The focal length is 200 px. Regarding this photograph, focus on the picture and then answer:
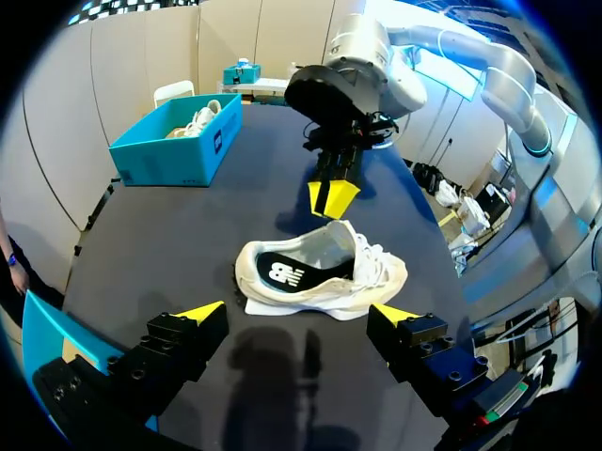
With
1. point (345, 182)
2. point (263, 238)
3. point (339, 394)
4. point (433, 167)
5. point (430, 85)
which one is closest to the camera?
point (345, 182)

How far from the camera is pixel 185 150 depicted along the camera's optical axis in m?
0.36

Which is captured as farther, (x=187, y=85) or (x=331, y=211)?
(x=187, y=85)

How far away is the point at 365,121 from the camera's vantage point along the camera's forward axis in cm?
18.0

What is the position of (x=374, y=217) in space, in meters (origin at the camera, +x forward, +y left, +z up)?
(0.458, -0.184, 0.031)

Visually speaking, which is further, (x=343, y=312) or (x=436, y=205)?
(x=436, y=205)

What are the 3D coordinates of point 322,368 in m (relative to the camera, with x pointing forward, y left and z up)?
(0.249, -0.036, -0.211)

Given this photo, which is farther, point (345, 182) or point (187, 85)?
point (187, 85)

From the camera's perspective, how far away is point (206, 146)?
15.12 inches

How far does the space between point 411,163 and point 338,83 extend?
2.56 metres

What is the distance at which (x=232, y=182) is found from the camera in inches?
18.24

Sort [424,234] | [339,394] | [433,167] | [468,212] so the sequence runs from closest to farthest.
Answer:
[339,394]
[424,234]
[468,212]
[433,167]

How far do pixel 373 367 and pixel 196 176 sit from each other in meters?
0.54

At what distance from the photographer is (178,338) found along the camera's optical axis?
2.15 inches

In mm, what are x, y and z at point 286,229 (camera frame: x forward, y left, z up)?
(400, 25, 1)

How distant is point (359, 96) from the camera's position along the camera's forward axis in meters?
0.17

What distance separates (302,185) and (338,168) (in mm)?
297

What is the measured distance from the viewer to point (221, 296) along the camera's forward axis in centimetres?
29.8

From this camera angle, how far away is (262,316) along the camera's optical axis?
29.0cm

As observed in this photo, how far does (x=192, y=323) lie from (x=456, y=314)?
504 mm

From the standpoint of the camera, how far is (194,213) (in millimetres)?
390

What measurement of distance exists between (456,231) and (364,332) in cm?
215.4

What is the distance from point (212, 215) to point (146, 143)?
0.24 meters
